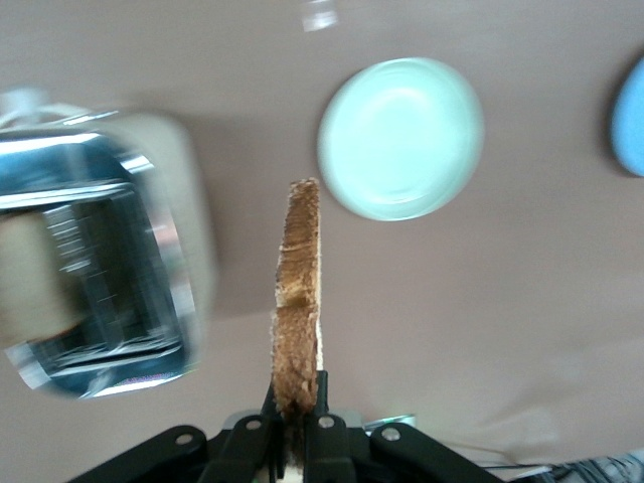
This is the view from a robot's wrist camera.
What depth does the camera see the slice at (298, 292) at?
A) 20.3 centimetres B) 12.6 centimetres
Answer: B
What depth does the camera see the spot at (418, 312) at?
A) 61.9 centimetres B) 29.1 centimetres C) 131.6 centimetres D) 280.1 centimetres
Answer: A
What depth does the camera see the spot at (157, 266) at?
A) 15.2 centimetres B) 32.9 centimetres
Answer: B
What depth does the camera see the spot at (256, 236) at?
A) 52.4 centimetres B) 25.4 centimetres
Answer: A
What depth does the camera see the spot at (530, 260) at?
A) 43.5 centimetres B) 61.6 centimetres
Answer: B
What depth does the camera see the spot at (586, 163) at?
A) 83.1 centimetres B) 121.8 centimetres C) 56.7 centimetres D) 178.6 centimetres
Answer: C
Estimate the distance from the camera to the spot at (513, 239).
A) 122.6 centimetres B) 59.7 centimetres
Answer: B
